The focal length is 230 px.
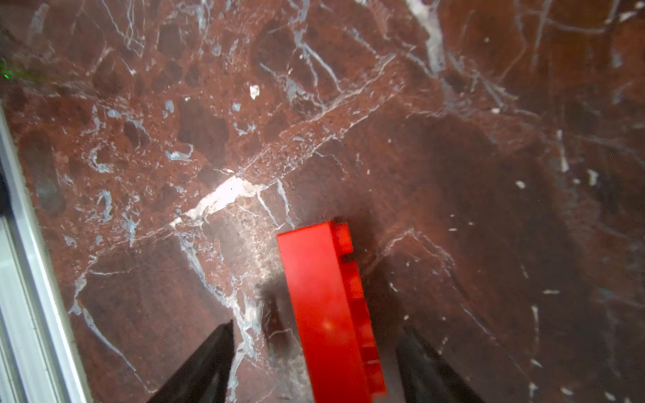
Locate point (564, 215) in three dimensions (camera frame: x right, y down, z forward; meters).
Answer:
(0.098, 0.005, 0.099)

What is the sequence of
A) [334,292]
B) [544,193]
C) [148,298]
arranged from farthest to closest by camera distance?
[148,298] → [544,193] → [334,292]

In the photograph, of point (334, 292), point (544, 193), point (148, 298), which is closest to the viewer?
point (334, 292)

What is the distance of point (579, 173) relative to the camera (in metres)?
0.099

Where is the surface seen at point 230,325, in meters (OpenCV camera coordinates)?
(-0.036, 0.045, 0.089)

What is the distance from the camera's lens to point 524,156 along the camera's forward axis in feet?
0.332

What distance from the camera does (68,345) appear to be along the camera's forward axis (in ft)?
0.412

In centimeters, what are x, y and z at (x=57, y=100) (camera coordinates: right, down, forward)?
(-15.4, -5.5, 12.8)

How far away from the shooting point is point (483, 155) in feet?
0.338

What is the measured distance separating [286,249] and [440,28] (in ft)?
0.363

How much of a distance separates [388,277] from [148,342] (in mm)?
130

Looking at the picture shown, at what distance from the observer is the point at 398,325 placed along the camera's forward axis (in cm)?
10.6

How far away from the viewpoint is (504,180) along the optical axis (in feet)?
0.334

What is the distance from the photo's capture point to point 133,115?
0.122 meters

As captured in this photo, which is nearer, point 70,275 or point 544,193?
point 544,193

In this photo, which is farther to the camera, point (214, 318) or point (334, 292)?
point (214, 318)

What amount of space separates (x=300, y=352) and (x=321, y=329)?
0.043 metres

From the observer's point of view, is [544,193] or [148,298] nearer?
[544,193]

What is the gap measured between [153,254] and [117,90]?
0.285 feet

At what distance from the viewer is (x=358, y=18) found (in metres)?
0.109

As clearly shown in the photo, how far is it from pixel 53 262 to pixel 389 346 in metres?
0.190

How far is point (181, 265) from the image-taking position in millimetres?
118

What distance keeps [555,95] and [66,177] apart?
246 millimetres
